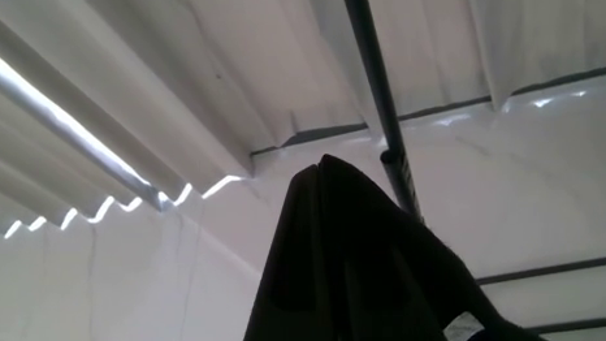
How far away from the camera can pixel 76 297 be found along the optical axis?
1.615m

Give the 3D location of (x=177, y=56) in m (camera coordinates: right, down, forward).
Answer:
(-0.393, -0.355, 1.312)

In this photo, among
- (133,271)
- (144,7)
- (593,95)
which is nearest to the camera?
(144,7)

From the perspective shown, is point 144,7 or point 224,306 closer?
point 144,7

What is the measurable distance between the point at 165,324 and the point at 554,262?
120.2cm

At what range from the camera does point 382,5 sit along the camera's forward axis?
3.987ft

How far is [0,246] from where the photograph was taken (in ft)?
6.368

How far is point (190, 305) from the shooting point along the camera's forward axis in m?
1.418

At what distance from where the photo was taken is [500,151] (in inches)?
52.52

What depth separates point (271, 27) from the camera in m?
1.255

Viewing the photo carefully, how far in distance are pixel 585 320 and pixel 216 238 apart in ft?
3.712

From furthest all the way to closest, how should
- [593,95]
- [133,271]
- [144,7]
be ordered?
[133,271], [593,95], [144,7]

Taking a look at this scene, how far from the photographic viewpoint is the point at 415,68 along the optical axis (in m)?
1.391

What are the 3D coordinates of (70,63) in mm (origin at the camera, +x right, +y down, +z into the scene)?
(-657, -304, 1169)

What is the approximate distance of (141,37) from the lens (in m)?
1.187

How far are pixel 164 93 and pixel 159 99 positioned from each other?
0.103 feet

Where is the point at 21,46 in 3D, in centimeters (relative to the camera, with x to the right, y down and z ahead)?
(-77.0, -34.0, 112.2)

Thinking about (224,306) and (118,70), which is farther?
(224,306)

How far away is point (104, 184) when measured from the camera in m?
1.673

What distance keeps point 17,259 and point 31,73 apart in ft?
3.643

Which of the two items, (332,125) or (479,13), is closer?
(479,13)

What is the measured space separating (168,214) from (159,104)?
0.517m

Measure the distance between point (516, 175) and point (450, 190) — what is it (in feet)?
0.628
